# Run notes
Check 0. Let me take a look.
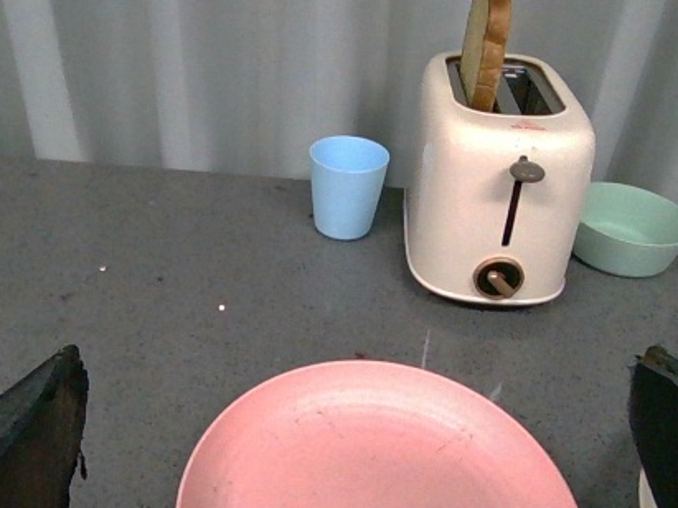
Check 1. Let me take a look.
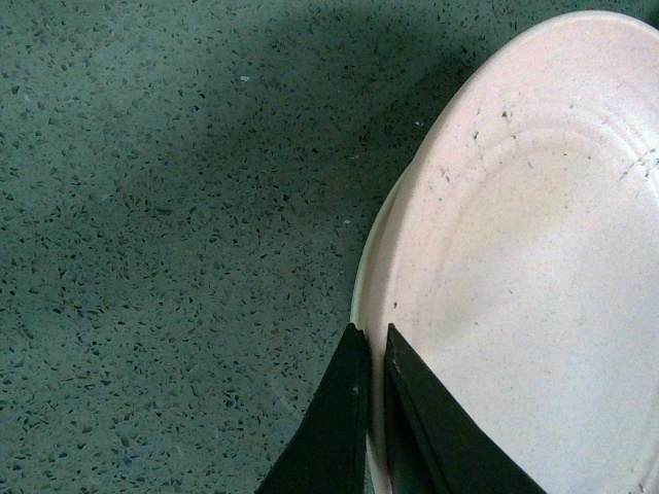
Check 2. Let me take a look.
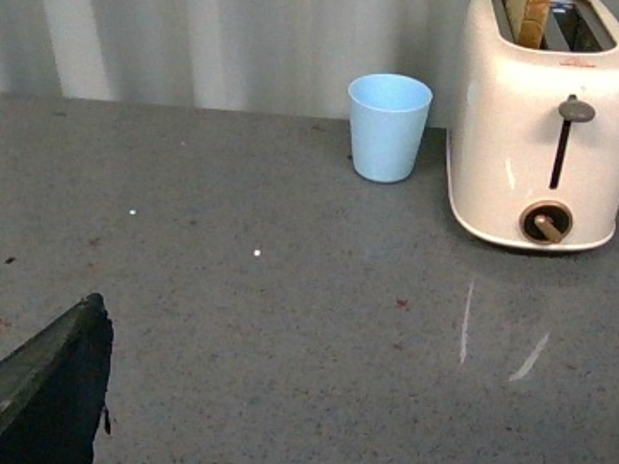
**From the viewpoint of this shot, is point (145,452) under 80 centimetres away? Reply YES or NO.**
YES

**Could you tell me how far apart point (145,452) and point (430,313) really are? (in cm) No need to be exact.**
~22 centimetres

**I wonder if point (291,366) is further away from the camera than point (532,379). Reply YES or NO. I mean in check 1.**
YES

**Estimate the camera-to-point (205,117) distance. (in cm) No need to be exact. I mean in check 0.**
~74 centimetres

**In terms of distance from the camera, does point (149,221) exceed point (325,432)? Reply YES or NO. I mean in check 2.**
YES

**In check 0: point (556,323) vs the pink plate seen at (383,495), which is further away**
point (556,323)

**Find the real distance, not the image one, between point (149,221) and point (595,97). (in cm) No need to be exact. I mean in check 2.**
~38 centimetres

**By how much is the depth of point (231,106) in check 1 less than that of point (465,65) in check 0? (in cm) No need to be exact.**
42 centimetres

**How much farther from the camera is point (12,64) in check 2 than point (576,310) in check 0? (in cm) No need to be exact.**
20 centimetres

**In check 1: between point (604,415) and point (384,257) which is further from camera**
point (604,415)

